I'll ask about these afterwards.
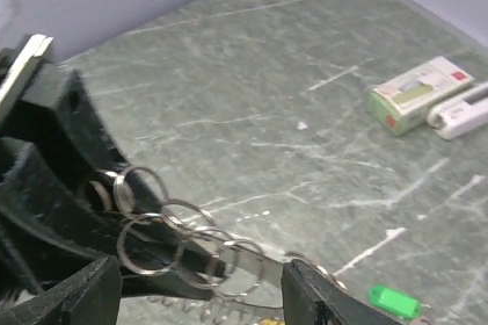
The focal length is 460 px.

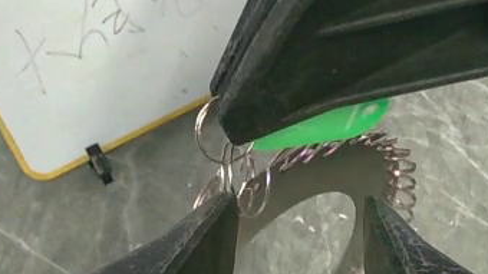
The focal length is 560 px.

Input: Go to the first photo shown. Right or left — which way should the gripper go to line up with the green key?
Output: Right
